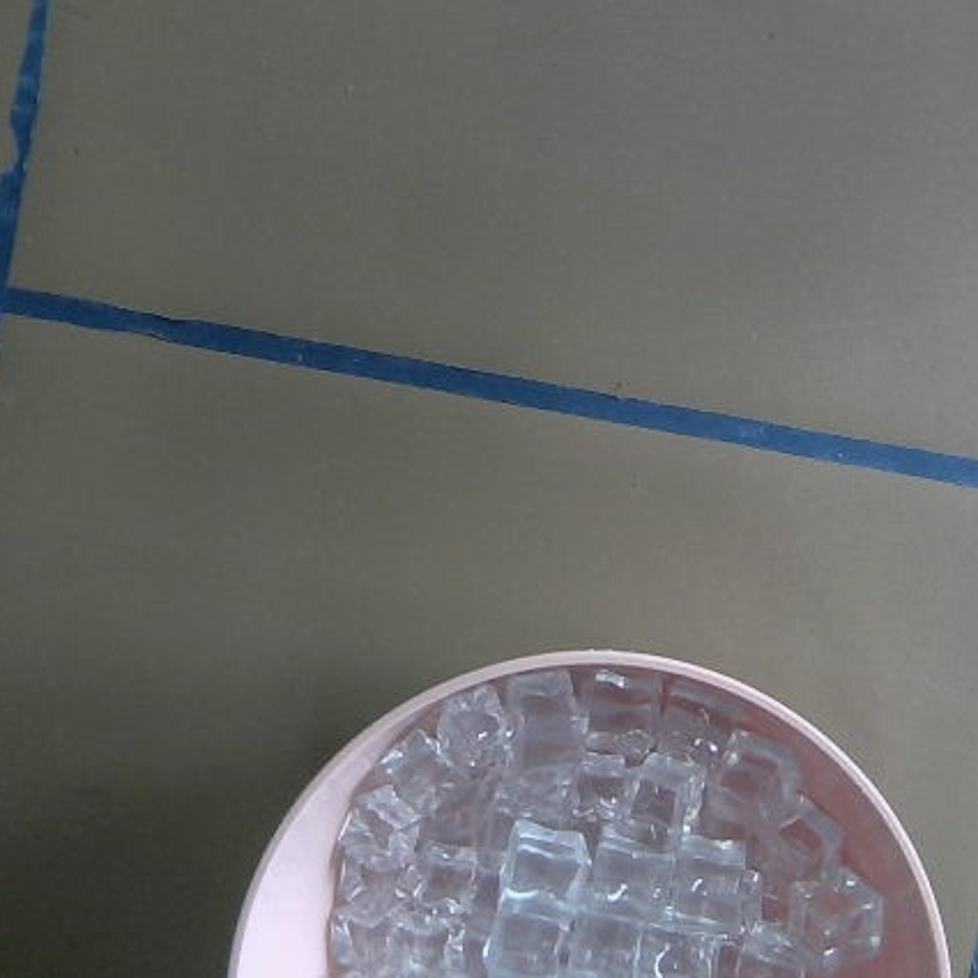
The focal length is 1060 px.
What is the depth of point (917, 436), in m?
0.394
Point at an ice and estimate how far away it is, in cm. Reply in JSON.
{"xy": [834, 907], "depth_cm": 33.6}
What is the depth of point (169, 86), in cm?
39.0
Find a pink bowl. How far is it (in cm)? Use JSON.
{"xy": [277, 969], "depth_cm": 31.9}
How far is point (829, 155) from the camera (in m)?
0.393
